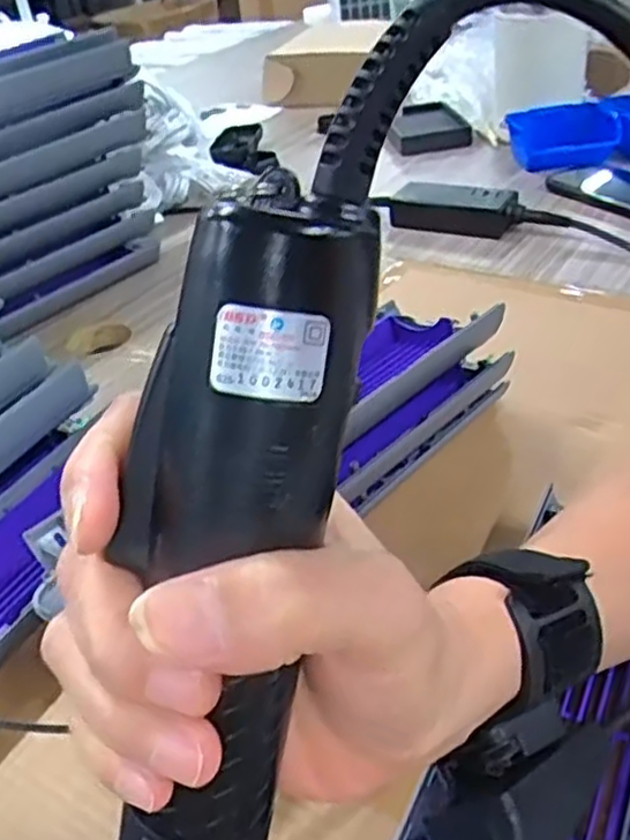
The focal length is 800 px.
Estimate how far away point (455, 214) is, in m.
0.76
